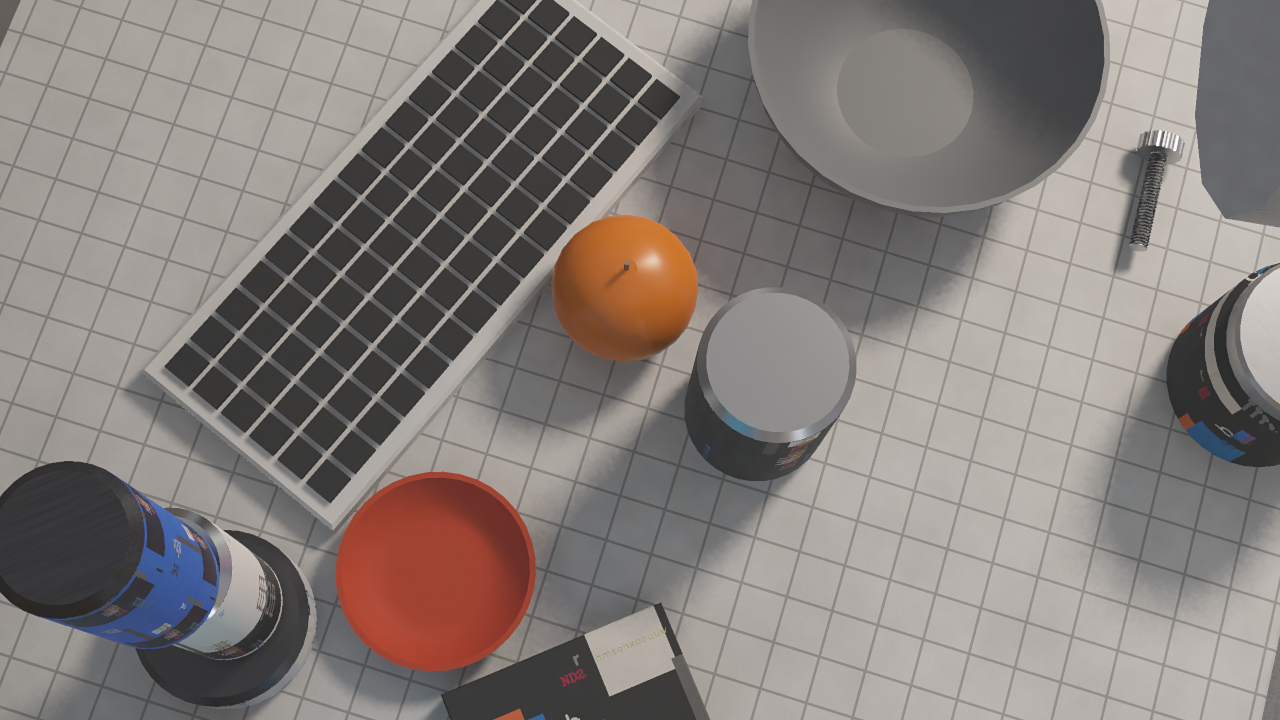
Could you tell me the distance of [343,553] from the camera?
34.08 inches

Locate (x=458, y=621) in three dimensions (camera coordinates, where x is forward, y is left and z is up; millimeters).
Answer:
(874, 91, -131)

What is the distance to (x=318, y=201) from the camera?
35.88 inches

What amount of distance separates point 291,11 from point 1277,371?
544 mm

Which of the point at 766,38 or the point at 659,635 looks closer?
the point at 659,635

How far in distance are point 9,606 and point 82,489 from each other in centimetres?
32.6

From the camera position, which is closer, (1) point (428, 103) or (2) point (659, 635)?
(2) point (659, 635)

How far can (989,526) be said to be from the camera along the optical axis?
899 millimetres

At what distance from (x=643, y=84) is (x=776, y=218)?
10.1cm

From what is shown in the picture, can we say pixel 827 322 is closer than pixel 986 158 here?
Yes

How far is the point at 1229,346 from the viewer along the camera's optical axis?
835mm

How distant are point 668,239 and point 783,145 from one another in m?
0.11

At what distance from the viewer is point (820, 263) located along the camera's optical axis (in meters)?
0.93

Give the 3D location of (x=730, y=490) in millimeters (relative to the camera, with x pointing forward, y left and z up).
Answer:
(899, -47, -67)

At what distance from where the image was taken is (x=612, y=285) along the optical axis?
85.3 centimetres

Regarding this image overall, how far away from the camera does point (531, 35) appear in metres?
0.94

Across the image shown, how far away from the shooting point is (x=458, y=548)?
88.3 cm
